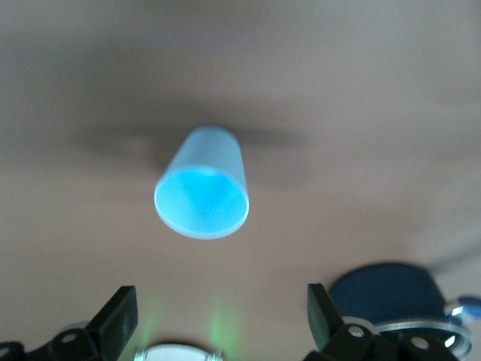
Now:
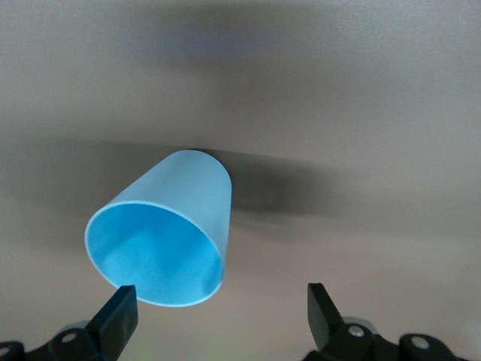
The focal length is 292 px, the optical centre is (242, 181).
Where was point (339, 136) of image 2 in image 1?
[317, 110]
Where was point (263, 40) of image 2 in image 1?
[261, 43]
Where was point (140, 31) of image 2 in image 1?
[168, 37]
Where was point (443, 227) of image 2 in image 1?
[391, 171]
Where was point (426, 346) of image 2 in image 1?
on the gripper
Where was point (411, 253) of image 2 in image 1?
[370, 191]
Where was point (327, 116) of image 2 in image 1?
[308, 96]
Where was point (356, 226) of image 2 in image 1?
[330, 174]
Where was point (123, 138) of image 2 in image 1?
[153, 118]
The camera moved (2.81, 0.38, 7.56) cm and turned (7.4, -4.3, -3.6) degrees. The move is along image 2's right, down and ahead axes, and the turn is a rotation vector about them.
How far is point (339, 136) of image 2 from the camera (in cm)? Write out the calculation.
In image 1: (317, 110)
Lens distortion: small
Corrected for the turn = (317, 110) rotated by (-7.4, 4.3, 3.6) degrees = (342, 153)
Parallax in y = 153 − 136 = 17 px
Pixels from centre = 153 − 181 = -28 px
Depth = (focal length × move down − pixels from centre × move ahead) / parallax = (292 × 0.38 − (-28) × 7.56) / 17 = (110.96 − (-211.68)) / 17 = 322.64 / 17 = 19.0 cm
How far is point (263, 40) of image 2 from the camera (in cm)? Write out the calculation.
In image 1: (261, 43)
Lens distortion: small
Corrected for the turn = (261, 43) rotated by (-7.4, 4.3, 3.6) degrees = (289, 88)
Parallax in y = 88 − 40 = 48 px
Pixels from centre = 88 − 181 = -93 px
Depth = (focal length × move down − pixels from centre × move ahead) / parallax = (292 × 0.38 − (-93) × 7.56) / 48 = (110.96 − (-703.08)) / 48 = 814.04 / 48 = 17.0 cm
